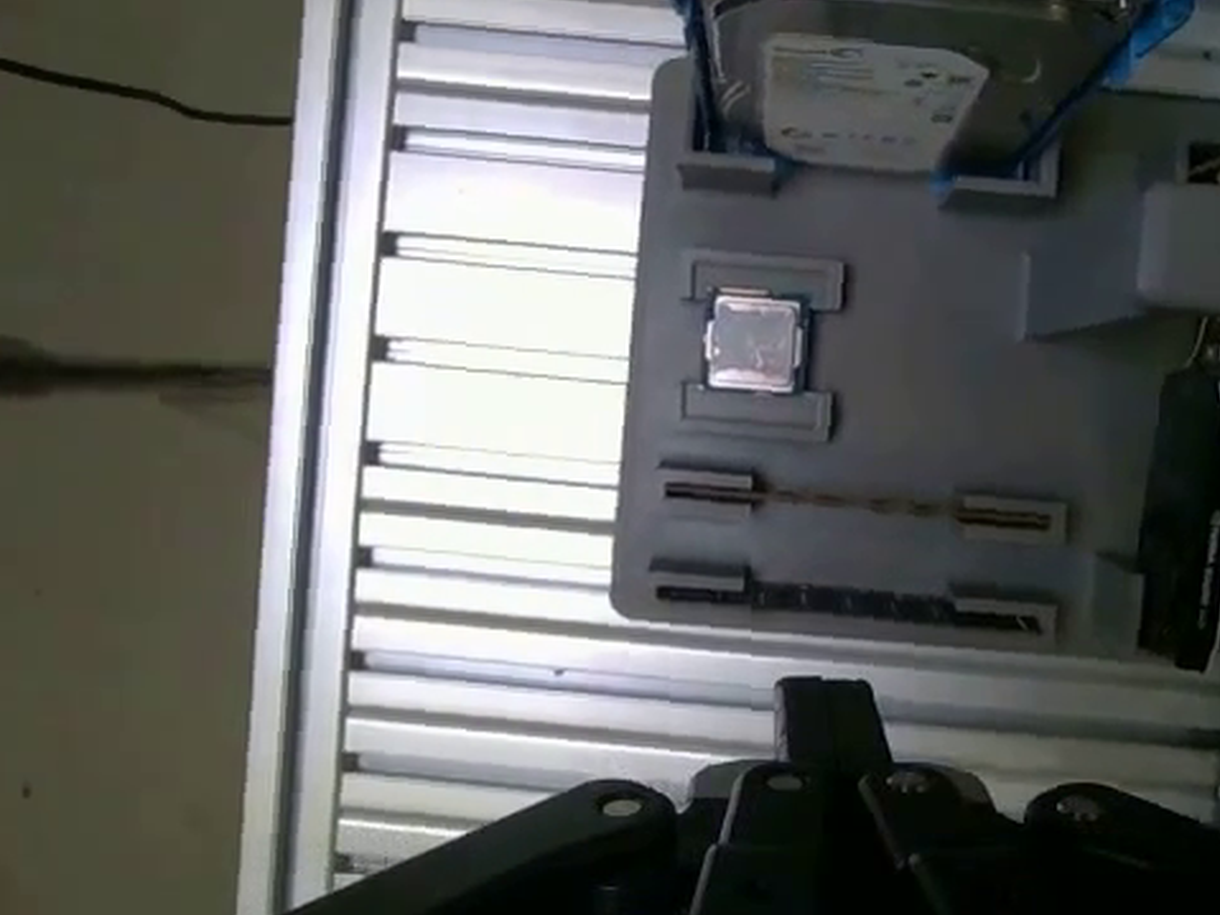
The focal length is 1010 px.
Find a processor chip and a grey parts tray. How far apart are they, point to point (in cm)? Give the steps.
Processor chip: at (755, 330), depth ≈ 35.7 cm
Grey parts tray: at (974, 347), depth ≈ 36.7 cm
Difference in the image plane ≈ 8.0 cm
Depth difference = 36.7 - 35.7 = 1.0 cm
Distance = sqrt(difference in the image plane^2 + depth difference^2) = sqrt(8.0^2 + 1.0^2) = 8.1 cm
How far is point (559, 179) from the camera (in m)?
0.374
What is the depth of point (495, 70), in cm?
37.2
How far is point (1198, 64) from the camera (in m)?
0.370
